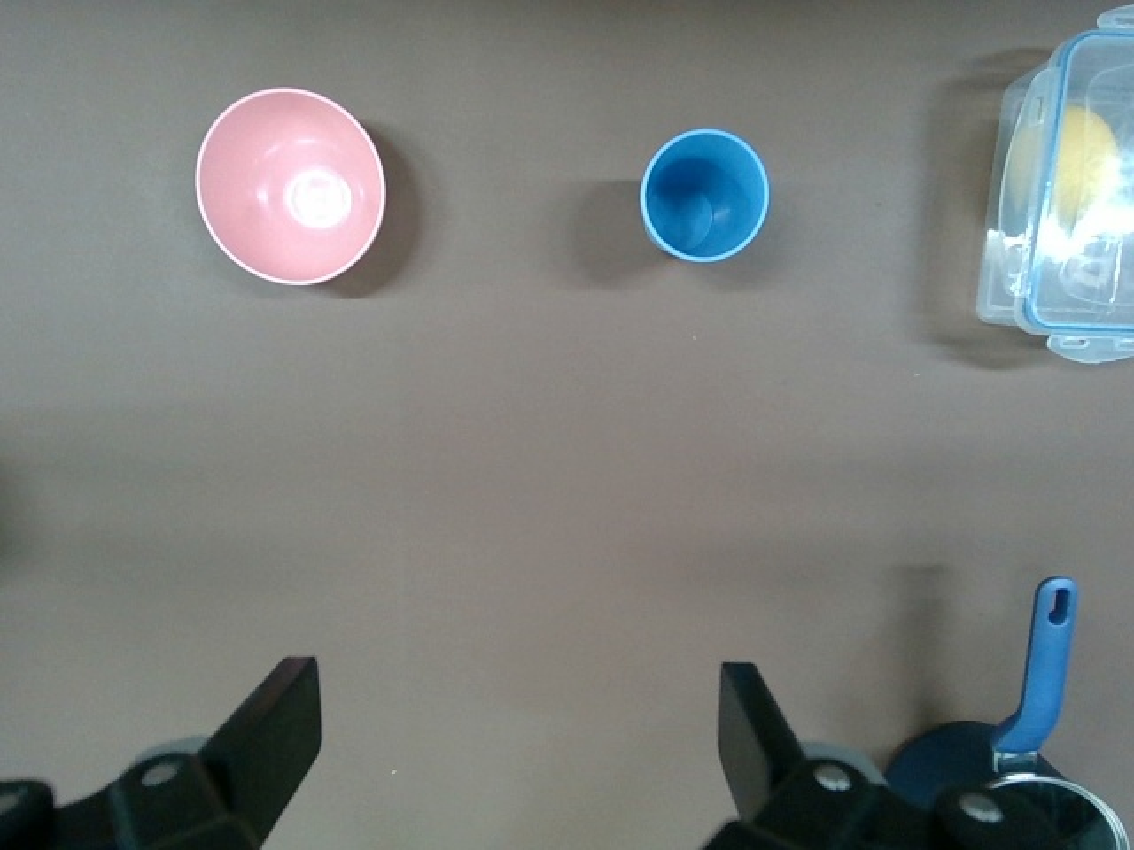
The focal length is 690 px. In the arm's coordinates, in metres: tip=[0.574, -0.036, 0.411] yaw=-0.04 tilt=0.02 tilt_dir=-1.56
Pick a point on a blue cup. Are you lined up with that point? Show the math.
Blue cup: pixel (702, 193)
Spot straight below the gripper: (553, 430)
Gap right in the image ≈ 0.117 m
Gap up in the image ≈ 0.186 m
Image right, in the arm's axes = (cos(yaw), sin(yaw)) = (cos(-0.04), sin(-0.04)) = (0.999, -0.040)
Image up, in the arm's axes = (-sin(yaw), cos(yaw)) = (0.040, 0.999)
Move = gap right * image right + gap up * image up = 0.117 * (0.999, -0.040) + 0.186 * (0.040, 0.999) = (0.124, 0.181) m
Target = tip + move = (0.574, -0.036) + (0.124, 0.181) = (0.698, 0.145) m
Distance to move = sqrt(0.124^2 + 0.181^2) = 0.219 m
Lined up (within 0.02 m)? 0.219 >= 0.02, so no
